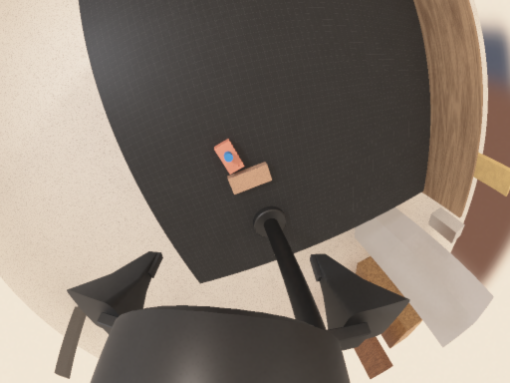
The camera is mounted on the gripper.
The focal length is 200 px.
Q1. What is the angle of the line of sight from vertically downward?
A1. 29 deg

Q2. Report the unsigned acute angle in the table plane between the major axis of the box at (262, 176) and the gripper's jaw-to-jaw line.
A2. 18 deg

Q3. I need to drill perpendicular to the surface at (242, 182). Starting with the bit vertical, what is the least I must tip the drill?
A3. 0 deg

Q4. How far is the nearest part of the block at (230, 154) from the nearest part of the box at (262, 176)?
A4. 0.4 inches

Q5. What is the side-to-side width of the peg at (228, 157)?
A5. 0.7 inches

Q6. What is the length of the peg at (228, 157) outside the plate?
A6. 0.8 inches

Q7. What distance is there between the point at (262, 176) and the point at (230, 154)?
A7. 3.9 inches

